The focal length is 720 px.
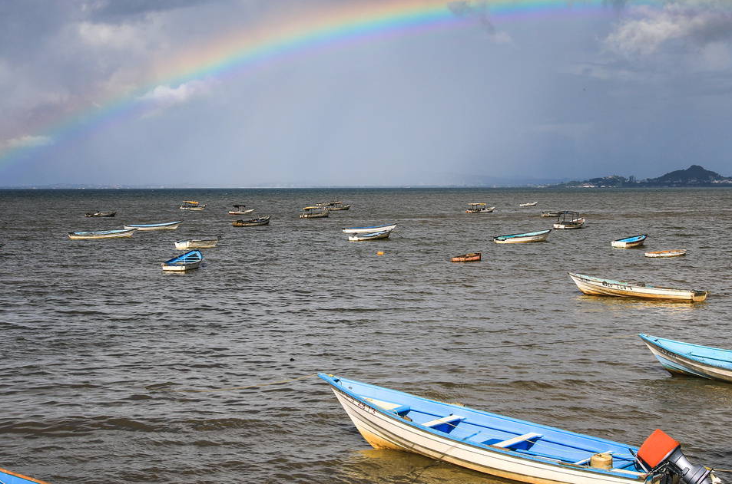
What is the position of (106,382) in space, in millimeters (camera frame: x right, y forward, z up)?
(-6791, 19319, -3679)

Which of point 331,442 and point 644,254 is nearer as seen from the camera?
point 331,442

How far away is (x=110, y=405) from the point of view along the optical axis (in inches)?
679

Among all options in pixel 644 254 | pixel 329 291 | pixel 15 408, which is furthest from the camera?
pixel 644 254

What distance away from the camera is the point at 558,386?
17918 millimetres

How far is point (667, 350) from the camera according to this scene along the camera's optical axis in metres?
18.2

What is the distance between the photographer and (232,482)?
41.9 feet

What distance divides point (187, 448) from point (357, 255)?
3752 centimetres

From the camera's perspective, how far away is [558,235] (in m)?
66.5

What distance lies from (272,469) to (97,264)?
3822 centimetres

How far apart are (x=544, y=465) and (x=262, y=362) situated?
11205 millimetres

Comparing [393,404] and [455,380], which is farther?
[455,380]

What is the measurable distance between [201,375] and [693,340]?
600 inches

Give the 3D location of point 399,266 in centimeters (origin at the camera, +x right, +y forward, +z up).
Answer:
(211, 4498, -152)

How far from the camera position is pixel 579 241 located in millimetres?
60880

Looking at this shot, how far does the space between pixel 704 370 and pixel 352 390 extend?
940cm

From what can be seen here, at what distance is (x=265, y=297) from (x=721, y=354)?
2056 cm

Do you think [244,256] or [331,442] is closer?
[331,442]

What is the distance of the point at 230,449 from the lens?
14.3 metres

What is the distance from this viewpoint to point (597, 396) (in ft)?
56.3

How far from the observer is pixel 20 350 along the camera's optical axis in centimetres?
2322

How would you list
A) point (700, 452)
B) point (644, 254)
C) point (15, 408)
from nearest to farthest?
point (700, 452) < point (15, 408) < point (644, 254)

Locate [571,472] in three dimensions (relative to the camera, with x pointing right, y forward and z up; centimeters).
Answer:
(333, 1151, -373)
